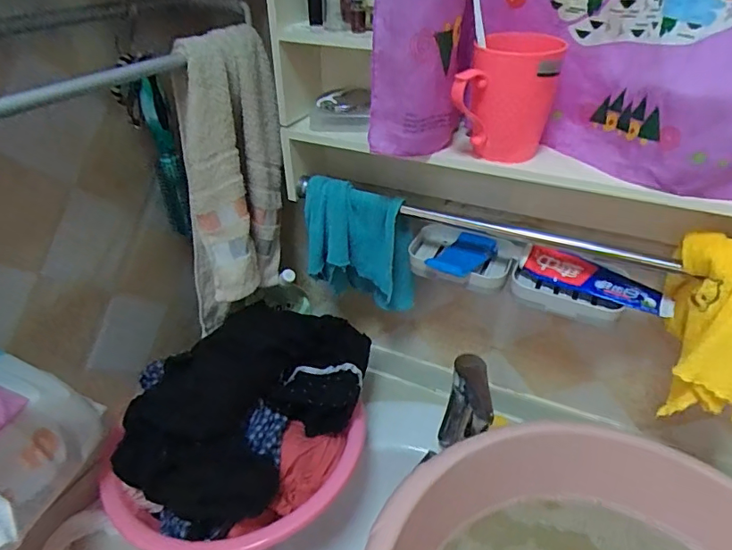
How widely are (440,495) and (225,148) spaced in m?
0.44

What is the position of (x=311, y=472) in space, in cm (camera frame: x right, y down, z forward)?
(-6.9, 25.3, 63.4)

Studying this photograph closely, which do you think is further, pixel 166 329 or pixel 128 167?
pixel 166 329

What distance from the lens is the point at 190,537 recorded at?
1.839 feet

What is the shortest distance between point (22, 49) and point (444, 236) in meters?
0.51

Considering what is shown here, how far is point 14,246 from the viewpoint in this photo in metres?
0.59

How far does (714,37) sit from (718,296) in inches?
9.01

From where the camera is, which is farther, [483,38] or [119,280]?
[119,280]

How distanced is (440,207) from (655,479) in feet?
1.37

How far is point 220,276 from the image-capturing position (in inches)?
23.98

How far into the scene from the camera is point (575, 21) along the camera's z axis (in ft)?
1.62

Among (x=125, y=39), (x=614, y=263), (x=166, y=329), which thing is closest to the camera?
(x=125, y=39)

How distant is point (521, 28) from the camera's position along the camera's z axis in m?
0.50

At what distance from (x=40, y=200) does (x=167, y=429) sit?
31.6cm

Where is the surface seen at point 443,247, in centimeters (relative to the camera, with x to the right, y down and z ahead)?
(10.4, -3.7, 66.6)

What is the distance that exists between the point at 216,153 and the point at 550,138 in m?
0.37

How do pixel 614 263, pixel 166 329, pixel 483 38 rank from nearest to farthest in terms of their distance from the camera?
1. pixel 483 38
2. pixel 614 263
3. pixel 166 329

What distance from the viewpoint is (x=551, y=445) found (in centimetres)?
58.3

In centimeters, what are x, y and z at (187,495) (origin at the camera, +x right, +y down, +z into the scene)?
(-20.8, 25.7, 57.9)

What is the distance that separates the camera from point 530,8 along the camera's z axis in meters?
0.49

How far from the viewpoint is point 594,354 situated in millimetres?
712

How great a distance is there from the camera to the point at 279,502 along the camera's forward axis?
0.59 m
